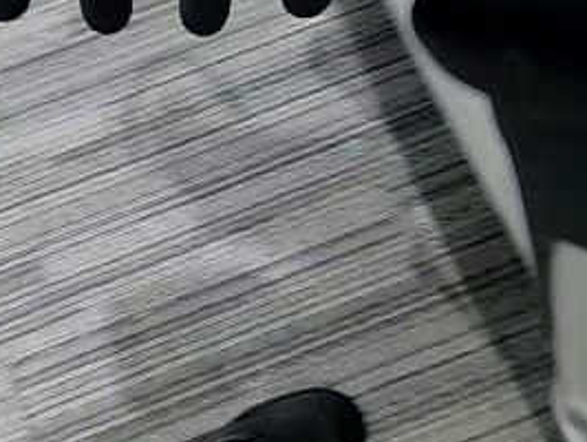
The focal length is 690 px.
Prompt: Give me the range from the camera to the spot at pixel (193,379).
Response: It's about 55.1 centimeters away.

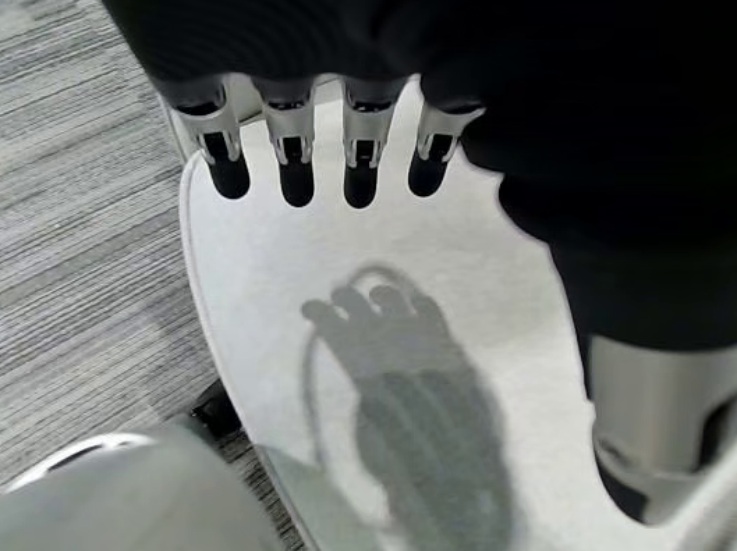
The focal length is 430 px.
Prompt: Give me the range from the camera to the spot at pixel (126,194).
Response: It's about 64.7 centimeters away.

